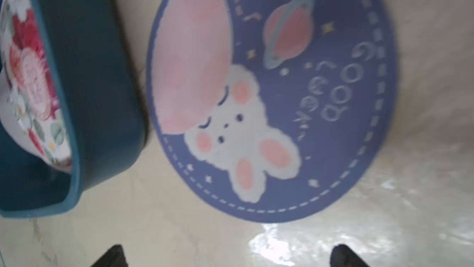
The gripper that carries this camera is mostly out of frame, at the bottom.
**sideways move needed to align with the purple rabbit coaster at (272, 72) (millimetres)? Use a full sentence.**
Lining my fingers up with the purple rabbit coaster at (272, 72) takes a sideways move of 26 mm to the right.

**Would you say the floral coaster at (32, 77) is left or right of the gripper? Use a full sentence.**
To center on the floral coaster at (32, 77), the arm must translate left.

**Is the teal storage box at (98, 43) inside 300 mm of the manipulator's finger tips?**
Yes.

